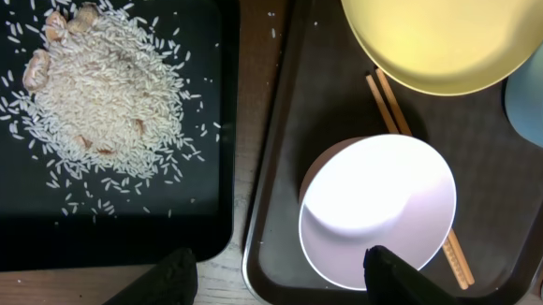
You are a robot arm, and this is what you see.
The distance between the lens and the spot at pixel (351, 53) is 9 inches.
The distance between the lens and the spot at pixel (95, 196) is 9 inches.
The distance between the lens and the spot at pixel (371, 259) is 4 inches.
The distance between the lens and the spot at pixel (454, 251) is 11 inches.
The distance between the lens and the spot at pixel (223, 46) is 8 inches.
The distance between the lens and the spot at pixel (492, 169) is 11 inches.
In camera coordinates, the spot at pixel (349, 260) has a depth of 10 inches.
